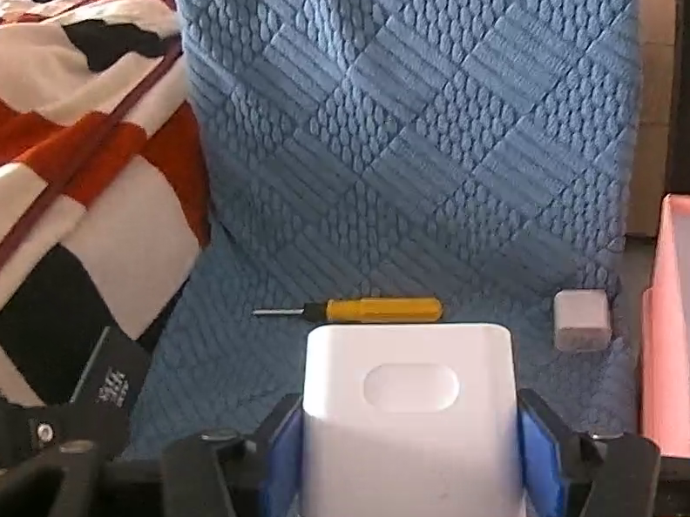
(1) Were the screwdriver located at 340,308 swapped with the white plug-like block located at 581,312, would the screwdriver located at 340,308 move toward the left side of the frame?
Solution: no
(2) Which way does the white plug-like block located at 581,312 slide in the picture if it's pulled away from the screwdriver located at 340,308, right or left?
Solution: right
